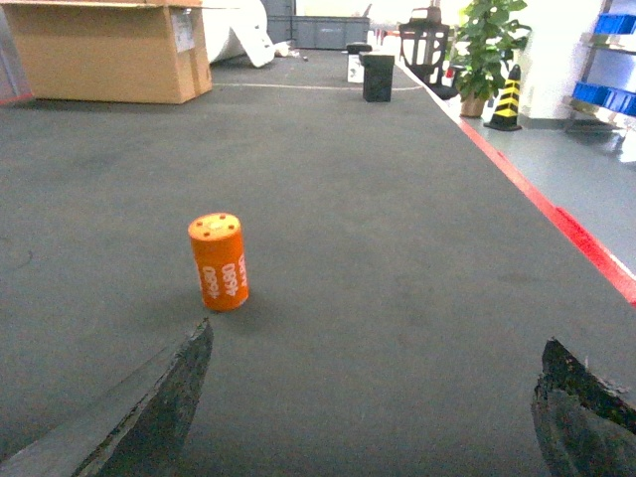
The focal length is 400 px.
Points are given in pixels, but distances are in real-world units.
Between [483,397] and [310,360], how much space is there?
0.453ft

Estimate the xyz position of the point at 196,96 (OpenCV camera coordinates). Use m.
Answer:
(-0.408, -0.473, 1.247)

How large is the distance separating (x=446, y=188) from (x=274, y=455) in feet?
1.69

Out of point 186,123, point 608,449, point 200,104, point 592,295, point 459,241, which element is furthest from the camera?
point 200,104

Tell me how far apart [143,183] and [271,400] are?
1.603 feet

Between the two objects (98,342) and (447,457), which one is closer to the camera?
(447,457)

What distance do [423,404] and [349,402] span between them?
0.06m

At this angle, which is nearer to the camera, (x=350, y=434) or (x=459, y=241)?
(x=350, y=434)

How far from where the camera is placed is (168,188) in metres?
0.63

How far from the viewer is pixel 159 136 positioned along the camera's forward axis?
88.3 cm

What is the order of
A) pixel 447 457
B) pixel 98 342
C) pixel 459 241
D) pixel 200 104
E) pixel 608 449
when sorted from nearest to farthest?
pixel 608 449
pixel 447 457
pixel 98 342
pixel 459 241
pixel 200 104

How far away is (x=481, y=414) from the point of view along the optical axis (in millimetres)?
298

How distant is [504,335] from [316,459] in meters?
0.20

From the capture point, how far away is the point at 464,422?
29.3cm

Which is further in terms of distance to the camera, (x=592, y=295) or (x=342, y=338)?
(x=592, y=295)

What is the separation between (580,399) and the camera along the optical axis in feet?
0.27

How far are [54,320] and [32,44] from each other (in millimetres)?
1115

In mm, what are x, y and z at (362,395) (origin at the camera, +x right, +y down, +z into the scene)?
(28, 114, 307)

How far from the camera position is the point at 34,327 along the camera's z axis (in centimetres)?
35.7

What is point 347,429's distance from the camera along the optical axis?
0.941ft

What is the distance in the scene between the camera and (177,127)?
943 mm

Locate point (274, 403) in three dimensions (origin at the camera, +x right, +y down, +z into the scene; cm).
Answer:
(-3.9, 11.7, 29.8)

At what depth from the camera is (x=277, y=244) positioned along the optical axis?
0.49m
